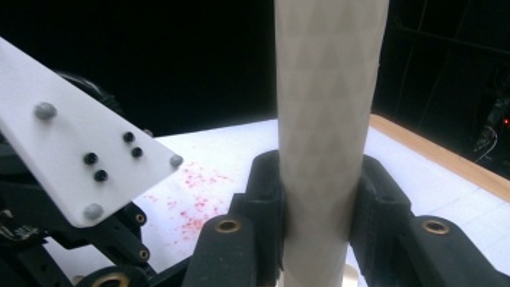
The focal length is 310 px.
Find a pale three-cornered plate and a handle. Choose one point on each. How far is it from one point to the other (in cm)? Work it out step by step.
Pale three-cornered plate: at (68, 153), depth ≈ 11.6 cm
Handle: at (327, 104), depth ≈ 7.0 cm
Offset in the image plane ≈ 9.1 cm
Depth offset = 11.6 − 7.0 = 4.6 cm
Total distance = √(offset in the image plane² + depth offset²) = √(9.1² + 4.6²) = 10.2 cm
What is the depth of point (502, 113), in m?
1.602
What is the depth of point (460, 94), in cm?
128.4
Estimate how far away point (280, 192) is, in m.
0.083
